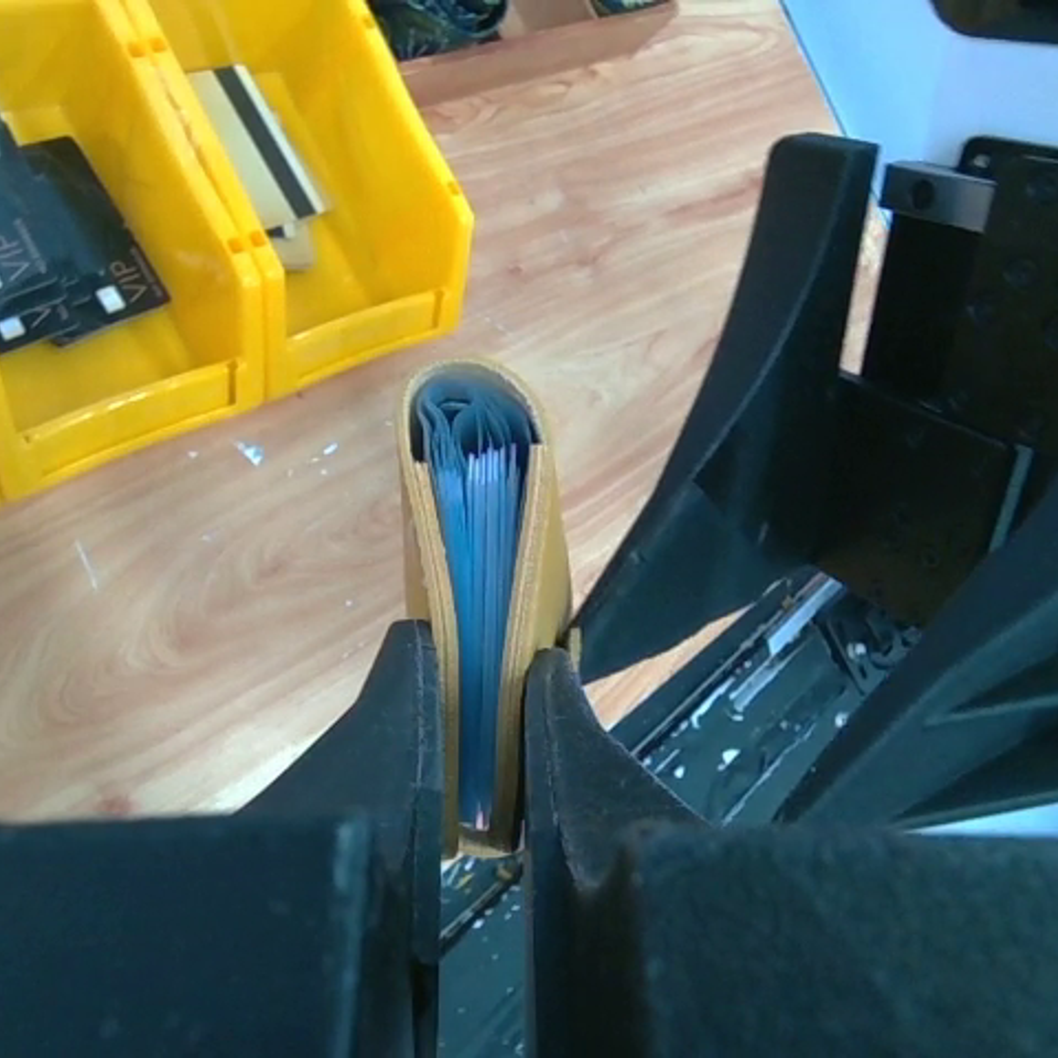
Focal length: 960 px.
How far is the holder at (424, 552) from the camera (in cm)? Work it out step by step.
Physical size ~ 6.9 cm
Edges: (470, 363), (511, 848)
Size in the image = sqrt((511 - 470)**2 + (848 - 363)**2) = 487 px
Depth = focal length * physical size / size in the image = 960 * 6.9 / 487 = 13.6 cm
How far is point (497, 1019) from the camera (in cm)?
47.0
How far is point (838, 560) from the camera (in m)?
0.23
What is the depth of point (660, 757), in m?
0.56
